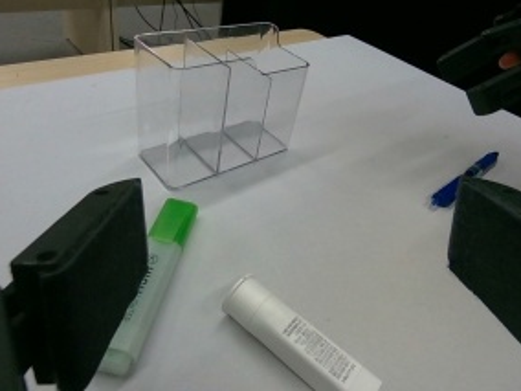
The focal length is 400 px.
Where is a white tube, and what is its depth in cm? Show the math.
Pixel: (314, 358)
Edge pixels: (286, 362), (313, 327)
Size in the image = sqrt((313 - 286)^2 + (362 - 327)^2) = 44 px
Actual size: about 2.2 cm
Depth = focal length * actual size / size in the image = 400 * 2.2 / 44 = 20.0 cm
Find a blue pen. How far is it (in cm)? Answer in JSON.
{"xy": [441, 199], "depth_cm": 34.5}
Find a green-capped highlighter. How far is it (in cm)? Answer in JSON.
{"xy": [169, 232], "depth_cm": 25.5}
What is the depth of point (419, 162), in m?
0.40
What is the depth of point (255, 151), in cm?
34.6
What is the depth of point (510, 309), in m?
0.08
